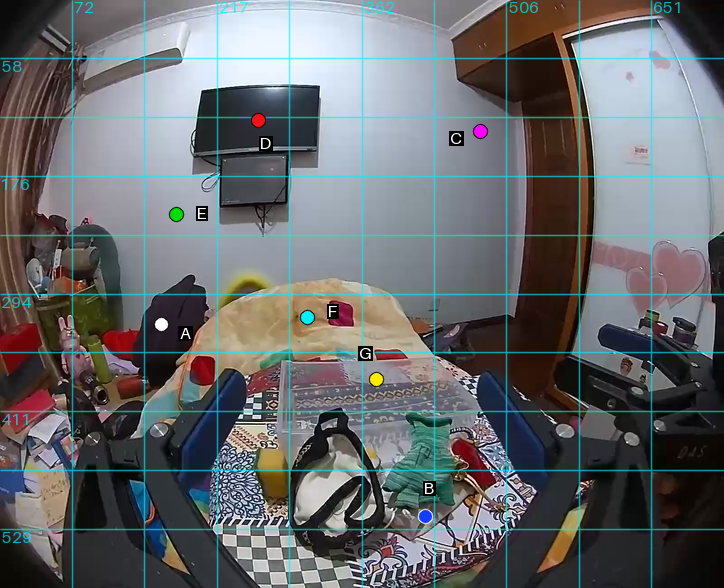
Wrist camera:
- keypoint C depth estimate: 178 cm
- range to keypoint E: 133 cm
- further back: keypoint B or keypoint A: keypoint A
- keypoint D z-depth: 128 cm
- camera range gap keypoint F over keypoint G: 39 cm
